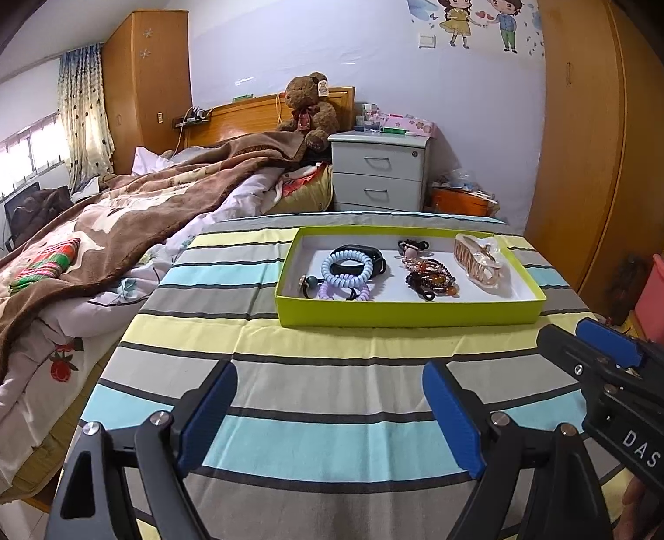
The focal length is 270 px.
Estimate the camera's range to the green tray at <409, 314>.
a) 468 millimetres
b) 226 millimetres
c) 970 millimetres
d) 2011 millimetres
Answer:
b
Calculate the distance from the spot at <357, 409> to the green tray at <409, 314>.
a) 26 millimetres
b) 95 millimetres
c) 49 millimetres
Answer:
b
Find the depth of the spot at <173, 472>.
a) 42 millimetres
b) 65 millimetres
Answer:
a
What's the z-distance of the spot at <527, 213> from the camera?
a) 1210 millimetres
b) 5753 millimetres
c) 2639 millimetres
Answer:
a
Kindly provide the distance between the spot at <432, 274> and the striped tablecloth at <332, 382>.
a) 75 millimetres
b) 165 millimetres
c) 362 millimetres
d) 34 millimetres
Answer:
b
